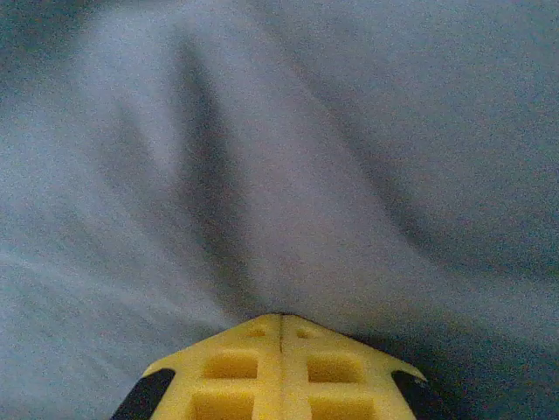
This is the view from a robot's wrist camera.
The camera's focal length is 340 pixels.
(1) Estimate depth: the spot at pixel (231, 376). Reply in plain English.
Solution: Approximately 7.2 centimetres.
(2) The spot at pixel (174, 357) is how far from the camera? Reply in plain English.
Solution: Somewhere near 6.8 centimetres.
(3) Could you tell me how far apart the spot at pixel (397, 397) and the spot at pixel (174, 357) really are? Reply in plain English.
Solution: Estimated: 4.2 centimetres.
